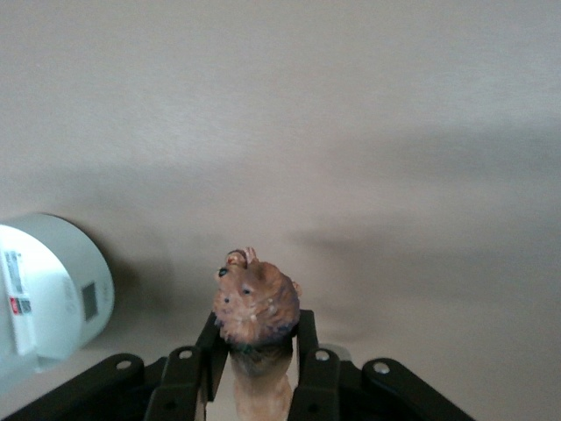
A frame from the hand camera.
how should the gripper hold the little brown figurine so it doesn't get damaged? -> gently, with light pressure
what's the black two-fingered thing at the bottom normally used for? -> gripping and picking things up
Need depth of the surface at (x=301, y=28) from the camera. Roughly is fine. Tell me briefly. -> Depth: 213 mm.
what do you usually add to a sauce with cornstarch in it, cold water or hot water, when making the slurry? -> cold water
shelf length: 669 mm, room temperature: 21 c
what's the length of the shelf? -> 669 mm
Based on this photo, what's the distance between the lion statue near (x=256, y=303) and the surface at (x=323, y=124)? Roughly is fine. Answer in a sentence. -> I get 142 mm.
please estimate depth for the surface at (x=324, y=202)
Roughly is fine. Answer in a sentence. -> It's 234 mm away.
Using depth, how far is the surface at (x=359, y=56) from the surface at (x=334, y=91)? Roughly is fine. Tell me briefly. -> Best guess: 26 mm.
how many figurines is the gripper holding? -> the gripper is holding one figurine.
